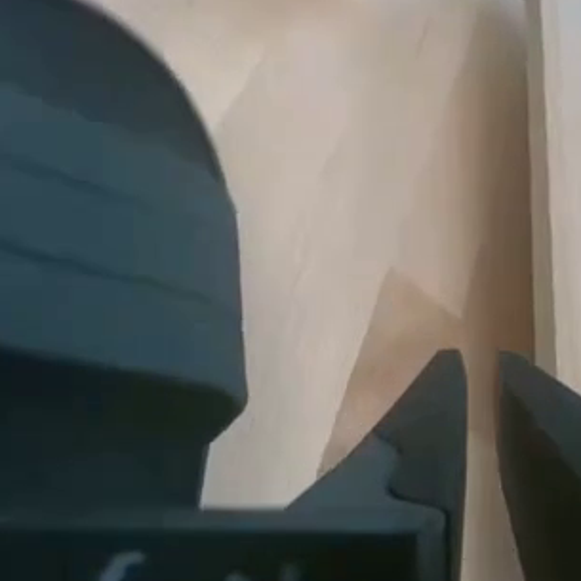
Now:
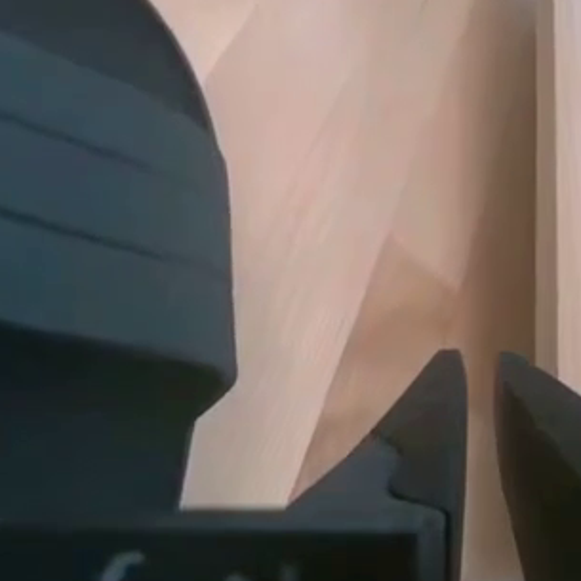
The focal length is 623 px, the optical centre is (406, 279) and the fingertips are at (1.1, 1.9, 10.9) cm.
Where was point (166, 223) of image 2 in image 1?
[180, 261]
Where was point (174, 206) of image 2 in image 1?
[187, 246]
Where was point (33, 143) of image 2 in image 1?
[62, 194]
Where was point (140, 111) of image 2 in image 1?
[156, 161]
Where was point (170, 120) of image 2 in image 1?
[183, 169]
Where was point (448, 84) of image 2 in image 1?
[445, 124]
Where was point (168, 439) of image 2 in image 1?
[184, 461]
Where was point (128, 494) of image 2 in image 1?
[140, 505]
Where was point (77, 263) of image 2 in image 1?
[101, 298]
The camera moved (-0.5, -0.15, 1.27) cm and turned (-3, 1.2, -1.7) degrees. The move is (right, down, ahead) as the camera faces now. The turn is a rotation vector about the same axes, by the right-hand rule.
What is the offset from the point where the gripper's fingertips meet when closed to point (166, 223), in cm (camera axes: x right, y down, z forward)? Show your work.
Same point in image 1: (180, 261)
Lens distortion: small
Without the rotation = (180, 261) rotated by (3, -1.2, 1.7) degrees = (165, 221)
Shift in y = 221 - 223 = -2 px, too small to triangulate
Depth by eye ≈ 14.4 cm
Right of the camera = (x - centre x) × depth / focal length = (166 - 406) × 14.4 / 623 = -5.5 cm
Down from the camera = (y - centre y) × depth / focal length = (223 - 279) × 14.4 / 623 = -1.3 cm
Offset = (right, down, depth) - fingertips = (-5.5, -1.3, 14.4) - (1.1, 1.9, 10.9) = (-6.6, -3.2, 3.5) cm
If I closed now, would that point be between the fingertips? no
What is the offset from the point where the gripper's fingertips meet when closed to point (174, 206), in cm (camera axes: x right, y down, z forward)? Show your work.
Same point in image 1: (187, 246)
Lens distortion: small
Without the rotation = (187, 246) rotated by (3, -1.2, 1.7) degrees = (173, 206)
Shift in x = 173 - 174 = -1 px, too small to triangulate
Depth by eye ≈ 14.7 cm
Right of the camera = (x - centre x) × depth / focal length = (174 - 406) × 14.7 / 623 = -5.5 cm
Down from the camera = (y - centre y) × depth / focal length = (206 - 279) × 14.7 / 623 = -1.7 cm
Offset = (right, down, depth) - fingertips = (-5.5, -1.7, 14.7) - (1.1, 1.9, 10.9) = (-6.6, -3.6, 3.8) cm
If I closed now, would that point be between the fingertips? no
